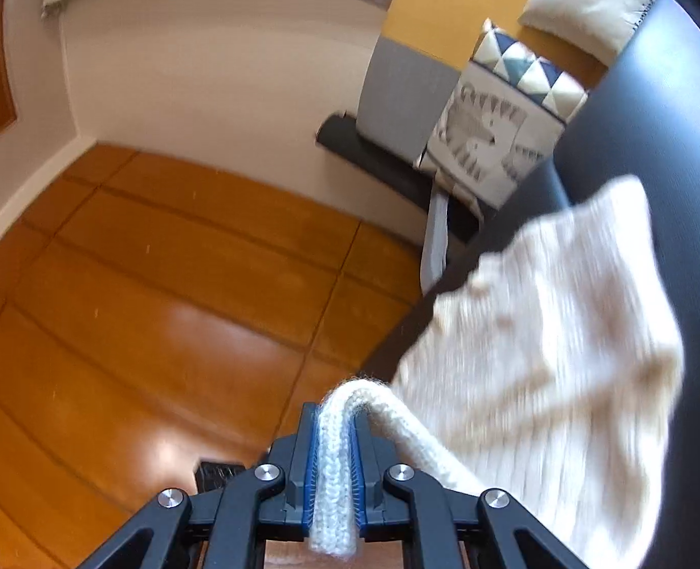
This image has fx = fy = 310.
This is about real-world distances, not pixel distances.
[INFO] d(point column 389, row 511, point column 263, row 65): 142.6 cm
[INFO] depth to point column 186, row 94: 117.9 cm
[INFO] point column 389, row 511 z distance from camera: 6.4 cm
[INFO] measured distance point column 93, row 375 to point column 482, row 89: 143.9 cm
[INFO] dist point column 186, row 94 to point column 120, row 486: 166.3 cm
